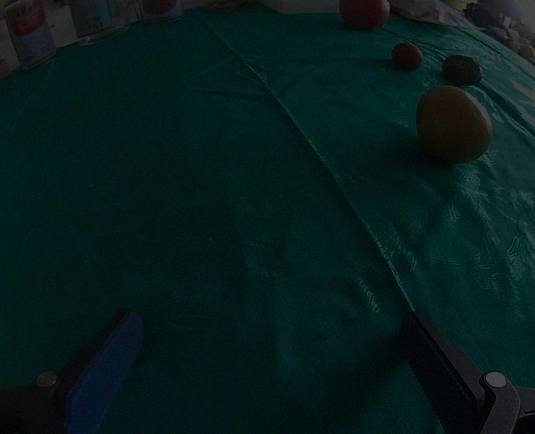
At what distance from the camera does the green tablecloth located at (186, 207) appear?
The green tablecloth located at (186, 207) sits about 14.7 cm away.
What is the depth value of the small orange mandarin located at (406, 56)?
24.6 cm or so.
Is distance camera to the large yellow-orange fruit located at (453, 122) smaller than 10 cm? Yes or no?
No.
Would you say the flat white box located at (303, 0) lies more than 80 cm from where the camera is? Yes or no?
No.
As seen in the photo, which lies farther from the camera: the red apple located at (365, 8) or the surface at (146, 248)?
The red apple located at (365, 8) is the farther one.
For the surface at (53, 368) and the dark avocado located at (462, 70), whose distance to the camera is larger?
The dark avocado located at (462, 70) is more distant.
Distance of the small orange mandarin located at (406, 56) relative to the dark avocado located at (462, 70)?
I'd say 6.5 cm.
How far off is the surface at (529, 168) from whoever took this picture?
The camera is 17.5 cm from the surface at (529, 168).
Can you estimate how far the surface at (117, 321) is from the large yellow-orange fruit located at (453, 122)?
19.1 cm
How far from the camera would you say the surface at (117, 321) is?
Looks like 9.4 cm.
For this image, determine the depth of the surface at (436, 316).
About 11.0 cm.
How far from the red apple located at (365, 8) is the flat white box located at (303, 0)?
Estimated: 10.7 cm.
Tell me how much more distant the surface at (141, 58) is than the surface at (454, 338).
17.5 cm behind.
